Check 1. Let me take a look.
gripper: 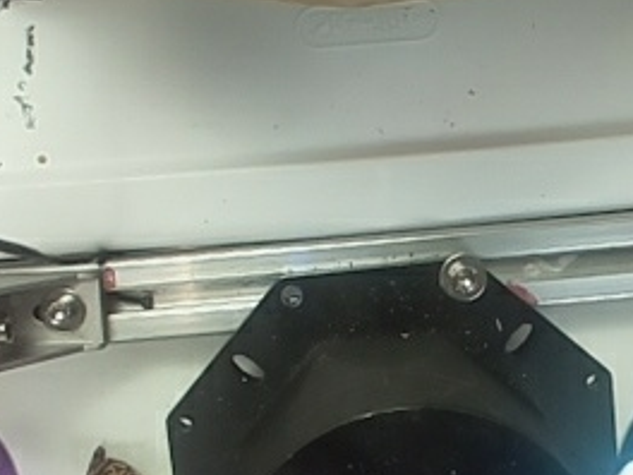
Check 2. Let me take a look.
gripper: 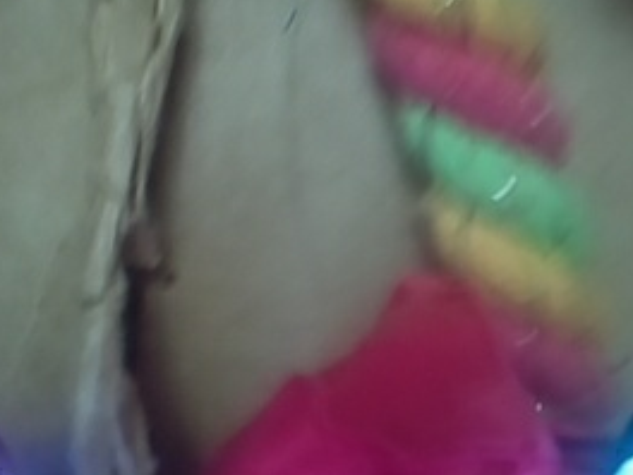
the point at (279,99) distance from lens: 9.3 centimetres.
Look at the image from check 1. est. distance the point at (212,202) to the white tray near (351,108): 5.8 centimetres.
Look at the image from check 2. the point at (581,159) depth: 9.9 centimetres.
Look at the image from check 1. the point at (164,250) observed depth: 27.5 centimetres.
